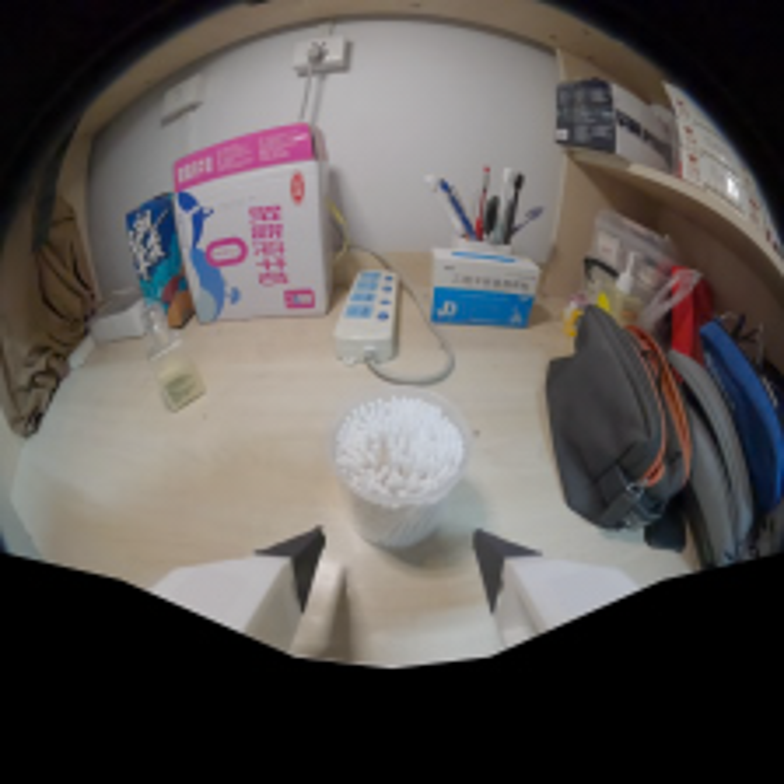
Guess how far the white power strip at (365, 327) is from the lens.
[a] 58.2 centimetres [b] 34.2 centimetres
[b] 34.2 centimetres

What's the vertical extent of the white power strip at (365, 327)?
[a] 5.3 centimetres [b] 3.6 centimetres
[b] 3.6 centimetres

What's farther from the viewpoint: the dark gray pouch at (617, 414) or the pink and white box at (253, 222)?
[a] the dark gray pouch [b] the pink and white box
[b] the pink and white box

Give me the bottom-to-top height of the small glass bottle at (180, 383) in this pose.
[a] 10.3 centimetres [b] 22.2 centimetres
[a] 10.3 centimetres

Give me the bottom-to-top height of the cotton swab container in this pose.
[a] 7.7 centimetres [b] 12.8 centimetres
[a] 7.7 centimetres

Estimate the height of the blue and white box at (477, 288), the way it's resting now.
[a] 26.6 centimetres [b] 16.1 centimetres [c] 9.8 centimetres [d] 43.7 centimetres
[c] 9.8 centimetres

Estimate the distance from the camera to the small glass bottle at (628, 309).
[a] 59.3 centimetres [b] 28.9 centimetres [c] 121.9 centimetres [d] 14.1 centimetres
[b] 28.9 centimetres

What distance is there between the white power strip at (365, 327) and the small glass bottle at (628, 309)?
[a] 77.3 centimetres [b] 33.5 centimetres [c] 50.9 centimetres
[b] 33.5 centimetres

